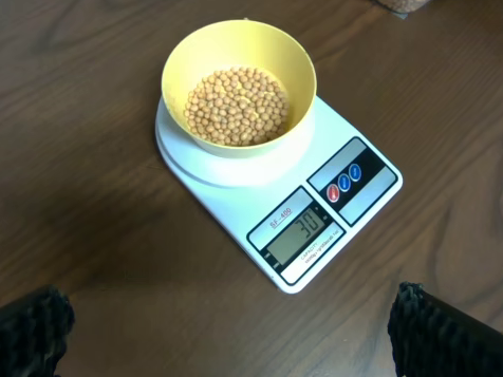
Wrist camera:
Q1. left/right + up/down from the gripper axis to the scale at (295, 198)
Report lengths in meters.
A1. Right by 0.054 m; down by 0.065 m.

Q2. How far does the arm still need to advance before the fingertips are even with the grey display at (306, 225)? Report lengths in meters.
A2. Roughly 0.174 m.

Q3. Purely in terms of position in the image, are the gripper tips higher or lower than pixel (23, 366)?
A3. Higher.

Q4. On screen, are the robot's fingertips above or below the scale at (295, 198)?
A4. Below.

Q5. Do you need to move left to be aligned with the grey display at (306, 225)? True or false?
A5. False.

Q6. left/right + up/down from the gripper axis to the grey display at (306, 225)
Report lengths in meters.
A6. Right by 0.062 m; down by 0.083 m.

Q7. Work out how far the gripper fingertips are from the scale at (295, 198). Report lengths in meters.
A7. Roughly 0.207 m.

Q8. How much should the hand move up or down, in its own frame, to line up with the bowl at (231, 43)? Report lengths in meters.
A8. Up by 0.053 m.

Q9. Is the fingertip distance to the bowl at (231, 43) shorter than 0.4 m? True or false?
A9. True.

